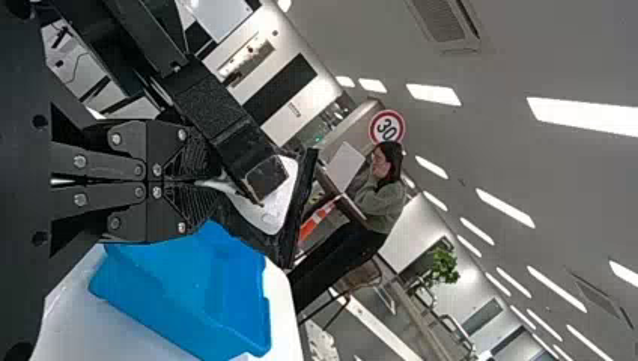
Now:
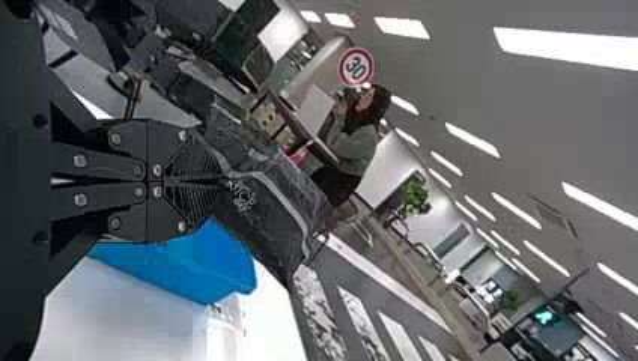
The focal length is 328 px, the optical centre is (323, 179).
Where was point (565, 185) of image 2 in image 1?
[613, 265]
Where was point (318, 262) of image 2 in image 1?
[336, 327]
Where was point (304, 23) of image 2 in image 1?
[339, 87]
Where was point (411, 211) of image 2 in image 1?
[438, 279]
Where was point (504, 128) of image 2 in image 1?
[540, 198]
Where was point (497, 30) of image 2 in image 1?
[531, 100]
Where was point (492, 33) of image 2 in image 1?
[526, 103]
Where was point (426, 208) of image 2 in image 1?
[454, 277]
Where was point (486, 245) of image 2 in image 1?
[522, 326]
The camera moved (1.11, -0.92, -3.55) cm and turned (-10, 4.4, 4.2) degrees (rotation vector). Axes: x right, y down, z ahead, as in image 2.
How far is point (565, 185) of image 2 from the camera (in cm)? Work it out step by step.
Match in image 1: (613, 265)
Lens distortion: small
Without the rotation = (613, 265) rotated by (10, -4.4, -4.2) degrees = (568, 184)
Disparity in x = 568 - 565 = 3 px, too small to triangulate
Estimated depth ~ 382.6 cm
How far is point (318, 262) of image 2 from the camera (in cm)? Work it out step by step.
Match in image 1: (336, 327)
Lens distortion: small
Without the rotation = (336, 327) rotated by (10, -4.4, -4.2) degrees = (319, 262)
Disparity in x = 319 - 318 = 1 px, too small to triangulate
Estimated depth ~ 338.6 cm
